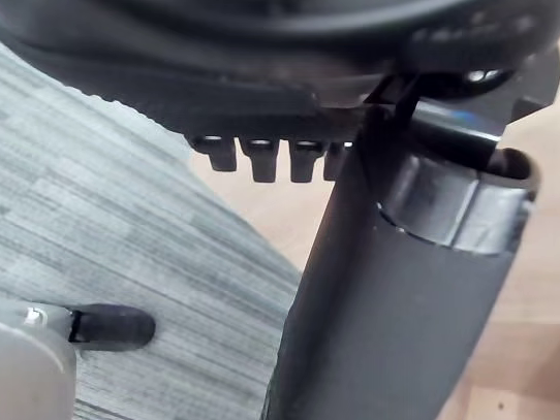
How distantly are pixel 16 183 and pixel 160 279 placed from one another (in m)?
0.269

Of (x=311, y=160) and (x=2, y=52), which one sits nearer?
(x=311, y=160)

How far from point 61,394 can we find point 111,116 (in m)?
0.512

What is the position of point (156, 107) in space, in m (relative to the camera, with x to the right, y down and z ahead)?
(-0.026, -0.022, 0.070)

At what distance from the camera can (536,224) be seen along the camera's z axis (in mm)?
234

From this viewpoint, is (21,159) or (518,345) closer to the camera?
(518,345)

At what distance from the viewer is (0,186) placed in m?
0.530

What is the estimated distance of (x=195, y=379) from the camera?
1.808 feet

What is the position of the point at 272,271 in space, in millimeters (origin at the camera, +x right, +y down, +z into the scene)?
(-17, 132, 656)

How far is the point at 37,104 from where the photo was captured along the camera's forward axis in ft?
1.909

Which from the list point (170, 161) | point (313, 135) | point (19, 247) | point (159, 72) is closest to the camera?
point (159, 72)

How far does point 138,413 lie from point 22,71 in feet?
2.017

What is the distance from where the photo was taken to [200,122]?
90mm

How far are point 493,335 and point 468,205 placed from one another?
1.500 feet

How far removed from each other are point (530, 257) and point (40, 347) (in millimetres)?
412

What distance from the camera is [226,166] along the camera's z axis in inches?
5.42

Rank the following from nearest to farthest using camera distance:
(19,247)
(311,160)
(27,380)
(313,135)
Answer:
1. (313,135)
2. (311,160)
3. (27,380)
4. (19,247)

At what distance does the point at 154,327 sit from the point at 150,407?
12.5 cm

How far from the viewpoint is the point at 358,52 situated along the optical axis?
4.3 cm

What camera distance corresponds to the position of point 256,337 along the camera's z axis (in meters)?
0.609

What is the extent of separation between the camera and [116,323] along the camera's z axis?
507mm

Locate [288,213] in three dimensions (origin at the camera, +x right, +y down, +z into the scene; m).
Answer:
(0.013, 0.005, 0.478)
